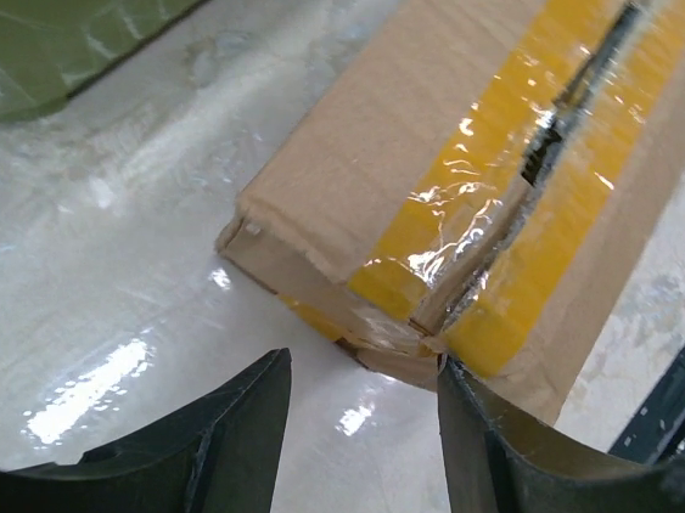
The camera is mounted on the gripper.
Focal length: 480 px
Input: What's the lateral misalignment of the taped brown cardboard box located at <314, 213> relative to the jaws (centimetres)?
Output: Left by 1.3 cm.
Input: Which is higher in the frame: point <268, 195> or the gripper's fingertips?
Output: Point <268, 195>.
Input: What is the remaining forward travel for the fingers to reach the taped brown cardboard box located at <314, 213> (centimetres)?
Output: 2.4 cm.
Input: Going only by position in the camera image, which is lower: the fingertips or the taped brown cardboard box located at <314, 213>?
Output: The fingertips.
